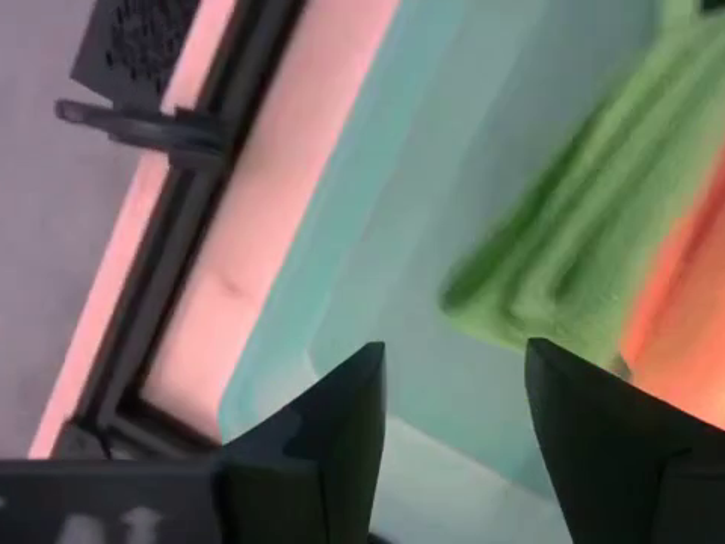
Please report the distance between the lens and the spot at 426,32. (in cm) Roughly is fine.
around 21 cm
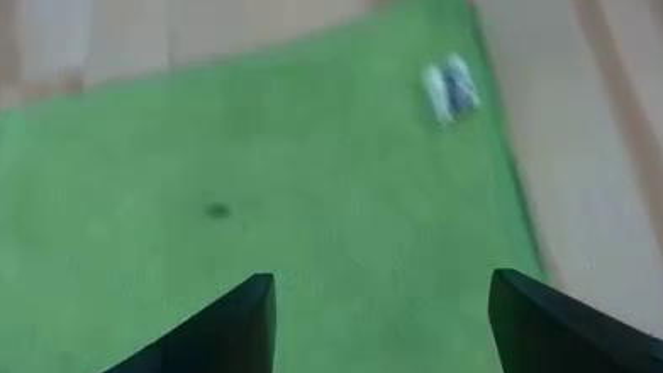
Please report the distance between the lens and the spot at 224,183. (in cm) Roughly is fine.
around 21 cm
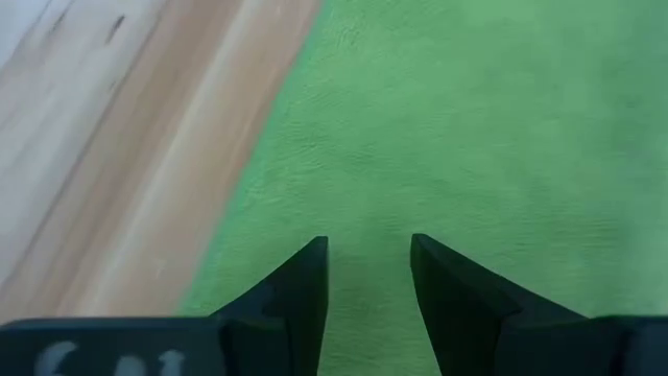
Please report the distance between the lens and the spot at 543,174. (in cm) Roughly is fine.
around 13 cm
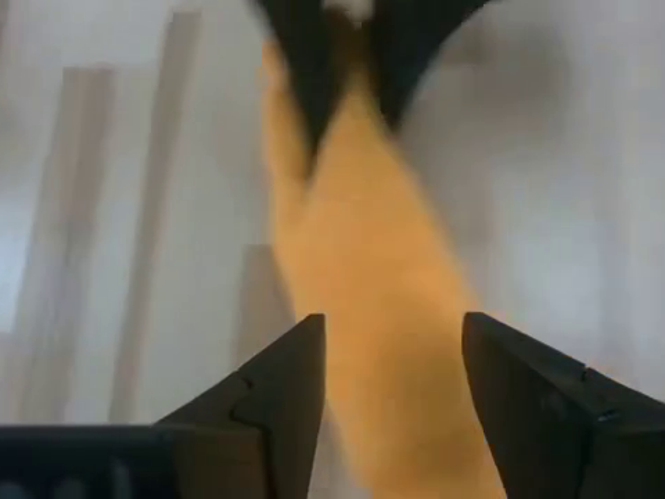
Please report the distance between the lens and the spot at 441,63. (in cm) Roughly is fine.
around 18 cm
